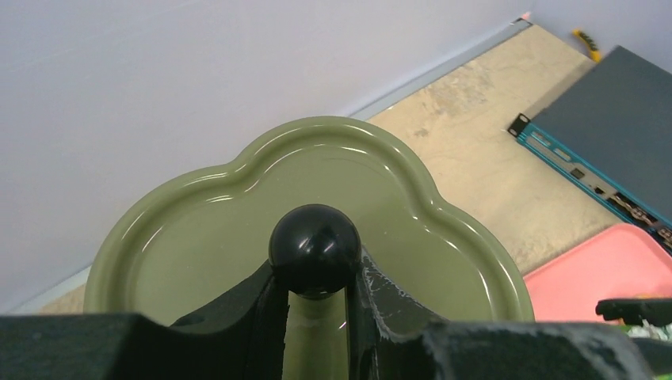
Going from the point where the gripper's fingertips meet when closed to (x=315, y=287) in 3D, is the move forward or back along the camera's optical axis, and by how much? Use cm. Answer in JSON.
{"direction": "back", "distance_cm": 4.3}

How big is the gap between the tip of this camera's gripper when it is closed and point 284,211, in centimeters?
4.4

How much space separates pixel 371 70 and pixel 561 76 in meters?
0.37

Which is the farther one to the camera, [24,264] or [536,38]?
[536,38]

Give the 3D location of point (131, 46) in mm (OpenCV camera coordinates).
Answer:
(-177, -124, 284)

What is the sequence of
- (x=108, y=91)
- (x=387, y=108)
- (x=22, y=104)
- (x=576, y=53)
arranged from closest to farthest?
1. (x=22, y=104)
2. (x=108, y=91)
3. (x=387, y=108)
4. (x=576, y=53)

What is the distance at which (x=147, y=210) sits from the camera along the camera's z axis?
16.7 cm

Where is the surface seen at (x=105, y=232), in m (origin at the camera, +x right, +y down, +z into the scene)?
(-0.283, 0.047, 0.405)

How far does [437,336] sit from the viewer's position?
3.3 centimetres

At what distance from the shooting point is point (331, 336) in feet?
0.51

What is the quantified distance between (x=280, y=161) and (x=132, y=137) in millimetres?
235

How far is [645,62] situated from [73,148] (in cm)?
84.1

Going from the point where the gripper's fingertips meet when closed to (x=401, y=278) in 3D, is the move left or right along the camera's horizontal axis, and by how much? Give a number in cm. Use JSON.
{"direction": "right", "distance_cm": 3.8}

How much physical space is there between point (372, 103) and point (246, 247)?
0.45m

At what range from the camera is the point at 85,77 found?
27.8cm

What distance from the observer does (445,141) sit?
0.53 metres

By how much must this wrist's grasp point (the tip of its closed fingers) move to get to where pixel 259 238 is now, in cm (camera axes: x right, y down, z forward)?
(-3.4, -0.2, 2.7)

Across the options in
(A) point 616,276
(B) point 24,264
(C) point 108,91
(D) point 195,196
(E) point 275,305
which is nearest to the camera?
(E) point 275,305

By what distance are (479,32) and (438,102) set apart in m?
0.21

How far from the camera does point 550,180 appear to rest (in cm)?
50.4

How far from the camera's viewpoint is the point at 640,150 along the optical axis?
1.598ft

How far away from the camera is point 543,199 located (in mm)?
488

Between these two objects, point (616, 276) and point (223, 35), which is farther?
point (616, 276)

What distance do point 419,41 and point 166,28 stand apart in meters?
0.39

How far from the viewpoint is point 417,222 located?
0.19 metres

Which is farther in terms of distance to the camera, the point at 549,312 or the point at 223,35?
the point at 549,312

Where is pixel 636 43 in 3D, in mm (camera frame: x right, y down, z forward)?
(544, -275, 621)
